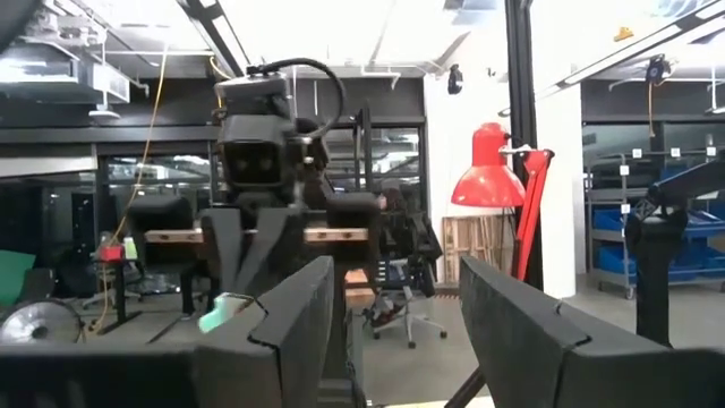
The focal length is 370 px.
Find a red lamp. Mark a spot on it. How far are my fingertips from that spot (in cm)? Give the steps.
Where the fingertips would meet: at (398, 271), depth ≈ 11.0 cm
Red lamp: at (489, 187), depth ≈ 58.1 cm
Ahead = object depth - fingertip depth = 58.1 - 11.0 = 47.1 cm
Right of the fingertips ≈ 18.8 cm
Down from the fingertips ≈ -5.1 cm
Distance = √(ahead² + right² + down²) = √(47.1² + 18.8² + (-5.1)²) = 51.0 cm
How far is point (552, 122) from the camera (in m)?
4.419
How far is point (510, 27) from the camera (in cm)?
66.3
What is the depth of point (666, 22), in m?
2.344
